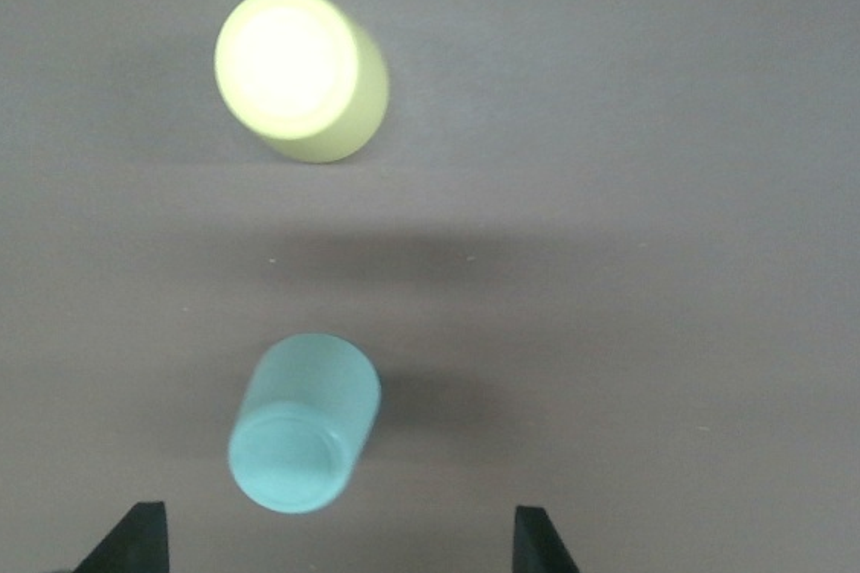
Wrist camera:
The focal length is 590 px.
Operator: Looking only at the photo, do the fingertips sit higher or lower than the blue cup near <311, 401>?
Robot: The fingertips are lower in the photo.
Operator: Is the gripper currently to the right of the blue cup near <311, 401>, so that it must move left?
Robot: Yes.
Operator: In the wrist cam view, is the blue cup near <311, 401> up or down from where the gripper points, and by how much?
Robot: For the arm to point straight at the blue cup near <311, 401>, its up/down shift in the gripper's own frame is 0.5 centimeters up.
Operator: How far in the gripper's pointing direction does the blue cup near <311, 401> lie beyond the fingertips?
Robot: Measured along the approach axis, the fingertips are short of the blue cup near <311, 401> by 10.1 centimeters.
